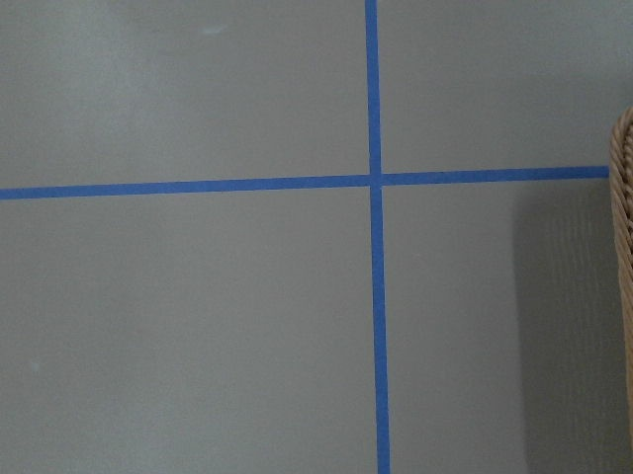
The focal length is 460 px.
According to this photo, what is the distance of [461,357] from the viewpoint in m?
0.372

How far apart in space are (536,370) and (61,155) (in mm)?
450

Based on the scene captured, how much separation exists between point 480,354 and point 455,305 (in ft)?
0.141

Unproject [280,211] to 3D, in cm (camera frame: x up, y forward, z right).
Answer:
(2.3, 39.7, -3.1)

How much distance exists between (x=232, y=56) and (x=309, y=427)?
0.329 metres

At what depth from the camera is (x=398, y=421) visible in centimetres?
37.4

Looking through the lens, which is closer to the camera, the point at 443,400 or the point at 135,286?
the point at 443,400

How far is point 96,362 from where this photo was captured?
1.319 ft

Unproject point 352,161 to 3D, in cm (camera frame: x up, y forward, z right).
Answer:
(6.7, 39.4, 3.1)

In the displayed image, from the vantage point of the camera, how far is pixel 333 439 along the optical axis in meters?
0.378

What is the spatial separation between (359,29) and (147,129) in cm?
20.9

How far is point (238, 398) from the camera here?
1.273 feet

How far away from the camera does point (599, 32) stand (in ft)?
1.253

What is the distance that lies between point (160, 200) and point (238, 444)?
22.1cm

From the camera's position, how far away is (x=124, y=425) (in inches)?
15.57

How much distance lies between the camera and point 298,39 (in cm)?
40.7

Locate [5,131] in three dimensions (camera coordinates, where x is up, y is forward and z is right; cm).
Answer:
(10.0, 42.7, -29.1)

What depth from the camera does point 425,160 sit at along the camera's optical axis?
388 mm
